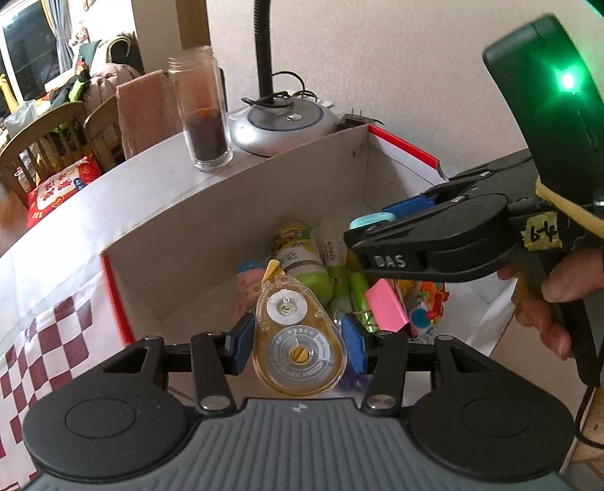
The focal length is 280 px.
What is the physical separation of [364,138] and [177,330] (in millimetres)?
265

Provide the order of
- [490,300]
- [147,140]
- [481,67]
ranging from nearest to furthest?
[490,300] → [481,67] → [147,140]

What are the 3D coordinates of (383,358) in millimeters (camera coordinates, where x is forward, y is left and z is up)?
(84, -27, -34)

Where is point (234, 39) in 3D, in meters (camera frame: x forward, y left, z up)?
(0.666, 0.195, 0.639)

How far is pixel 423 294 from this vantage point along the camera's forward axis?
0.223 m

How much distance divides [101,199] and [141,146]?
1.434 ft

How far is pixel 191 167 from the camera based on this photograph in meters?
0.396

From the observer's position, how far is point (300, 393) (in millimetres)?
123

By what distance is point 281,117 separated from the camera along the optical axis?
42.2 cm

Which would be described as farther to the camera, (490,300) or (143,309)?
(490,300)

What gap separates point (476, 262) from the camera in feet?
0.277

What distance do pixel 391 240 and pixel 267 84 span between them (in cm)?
41.4

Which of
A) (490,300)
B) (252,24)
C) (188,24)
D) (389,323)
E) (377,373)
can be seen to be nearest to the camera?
(377,373)

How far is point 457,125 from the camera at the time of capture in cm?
41.7

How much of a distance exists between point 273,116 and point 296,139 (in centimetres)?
7.5

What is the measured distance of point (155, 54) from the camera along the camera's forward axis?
1297 mm

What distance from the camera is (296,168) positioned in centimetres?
24.9

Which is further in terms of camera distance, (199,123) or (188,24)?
(188,24)

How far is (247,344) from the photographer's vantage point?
0.117 m

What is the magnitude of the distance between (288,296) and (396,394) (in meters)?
0.095

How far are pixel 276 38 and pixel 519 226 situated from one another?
741 mm

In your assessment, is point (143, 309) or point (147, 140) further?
point (147, 140)

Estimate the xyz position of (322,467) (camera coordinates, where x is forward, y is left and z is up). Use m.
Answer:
(0.041, -0.004, -0.040)
